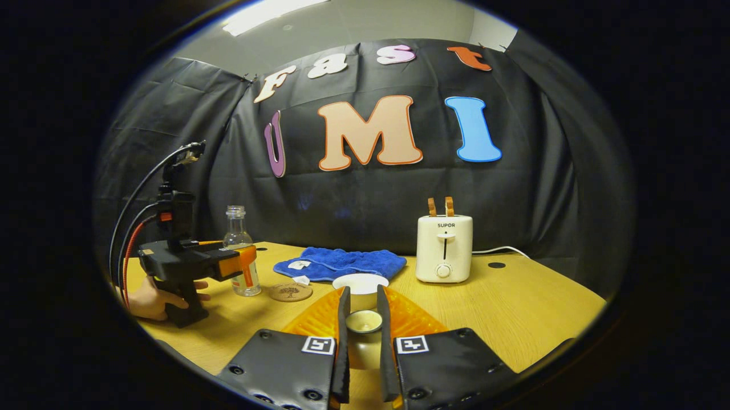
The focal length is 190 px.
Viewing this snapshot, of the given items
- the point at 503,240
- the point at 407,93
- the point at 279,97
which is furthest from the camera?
the point at 279,97

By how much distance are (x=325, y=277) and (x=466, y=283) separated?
1.093 feet

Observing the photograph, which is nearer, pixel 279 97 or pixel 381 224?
pixel 381 224

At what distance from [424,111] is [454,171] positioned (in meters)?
0.267

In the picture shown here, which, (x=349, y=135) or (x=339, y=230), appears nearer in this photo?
(x=349, y=135)

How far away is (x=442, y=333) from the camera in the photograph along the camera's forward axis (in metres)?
0.061

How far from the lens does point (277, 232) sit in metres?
0.774

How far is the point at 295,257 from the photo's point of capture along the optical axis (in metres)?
0.599

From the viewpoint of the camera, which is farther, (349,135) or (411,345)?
(349,135)

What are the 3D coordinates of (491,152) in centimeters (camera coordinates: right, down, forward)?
(42.2, -22.0, 47.5)

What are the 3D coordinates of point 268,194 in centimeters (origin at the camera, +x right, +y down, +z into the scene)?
(-46.2, -8.5, 76.1)

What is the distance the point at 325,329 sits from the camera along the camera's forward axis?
2.88 inches

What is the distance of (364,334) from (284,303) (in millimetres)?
270

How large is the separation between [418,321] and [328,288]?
327mm

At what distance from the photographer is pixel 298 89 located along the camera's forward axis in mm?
675

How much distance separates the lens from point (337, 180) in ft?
2.114

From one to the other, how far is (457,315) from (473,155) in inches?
20.93

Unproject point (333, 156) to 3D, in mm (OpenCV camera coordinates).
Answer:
(-118, -222, 620)

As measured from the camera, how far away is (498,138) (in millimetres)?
458

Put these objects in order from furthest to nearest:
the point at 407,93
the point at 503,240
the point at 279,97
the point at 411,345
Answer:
1. the point at 279,97
2. the point at 407,93
3. the point at 503,240
4. the point at 411,345

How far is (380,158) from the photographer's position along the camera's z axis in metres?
0.587

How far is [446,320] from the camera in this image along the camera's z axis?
0.215m

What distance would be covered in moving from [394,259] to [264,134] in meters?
0.884
